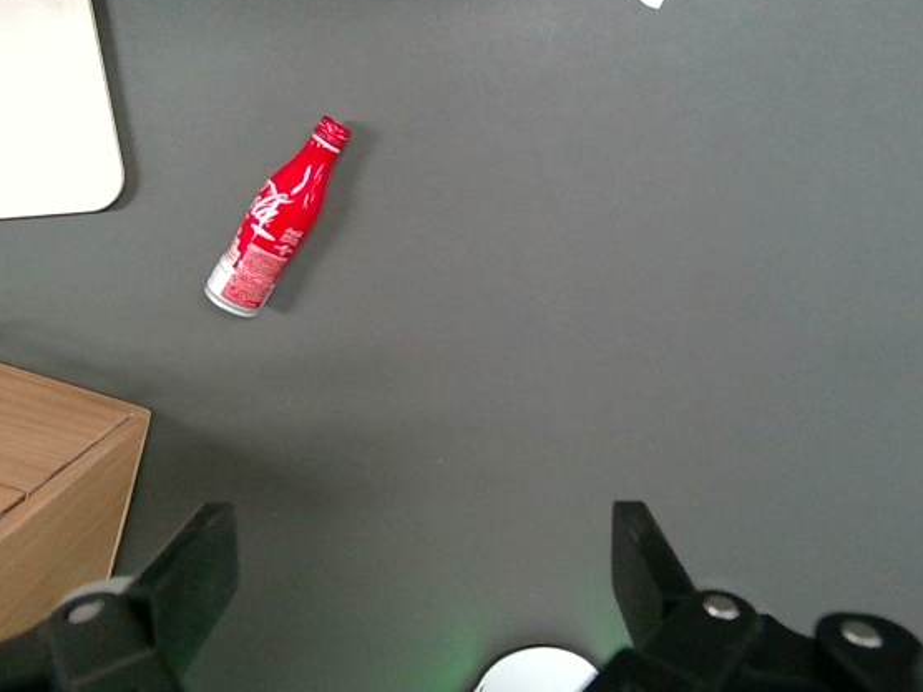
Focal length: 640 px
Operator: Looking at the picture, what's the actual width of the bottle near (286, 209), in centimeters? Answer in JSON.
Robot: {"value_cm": 5.0}
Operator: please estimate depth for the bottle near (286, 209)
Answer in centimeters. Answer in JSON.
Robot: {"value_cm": 53.0}
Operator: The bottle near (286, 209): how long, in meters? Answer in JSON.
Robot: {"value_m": 0.187}
